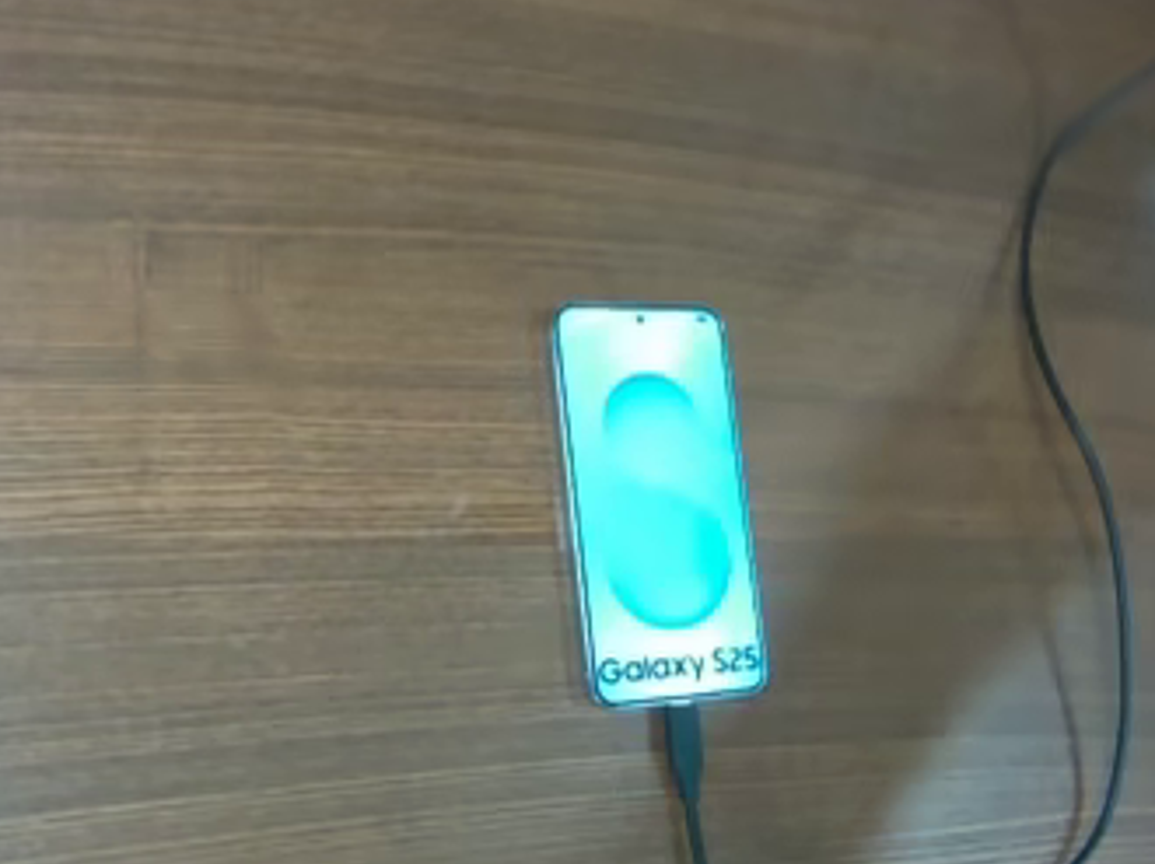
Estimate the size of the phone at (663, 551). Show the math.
True span ≈ 14.6 cm
Edges: (635, 305), (680, 701)
Span in pixels = √((680 − 635)² + (701 − 305)²) = 399 px
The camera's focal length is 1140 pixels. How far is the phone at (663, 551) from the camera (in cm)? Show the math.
Distance from the camera = focal length × true span / span in pixels = 1140 × 14.6 / 399 = 41.7 cm
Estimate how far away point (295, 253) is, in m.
0.387
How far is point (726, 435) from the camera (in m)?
0.426
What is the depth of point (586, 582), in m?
0.402
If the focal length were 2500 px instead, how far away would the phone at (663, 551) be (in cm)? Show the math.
Distance from the camera = focal length × true span / span in pixels = 2500 × 14.6 / 399 = 91.5 cm
